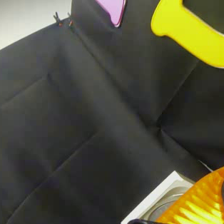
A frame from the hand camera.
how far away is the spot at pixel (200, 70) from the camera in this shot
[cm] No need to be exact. Close to 63 cm.
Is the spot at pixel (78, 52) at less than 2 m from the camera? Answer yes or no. yes
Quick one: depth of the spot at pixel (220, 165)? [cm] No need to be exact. Somewhere near 78 cm.
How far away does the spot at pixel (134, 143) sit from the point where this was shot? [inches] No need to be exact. Estimated at 40 in.
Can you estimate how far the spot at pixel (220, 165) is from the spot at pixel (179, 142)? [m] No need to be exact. roughly 0.18 m
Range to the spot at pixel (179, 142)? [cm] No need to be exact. I'd say 88 cm.
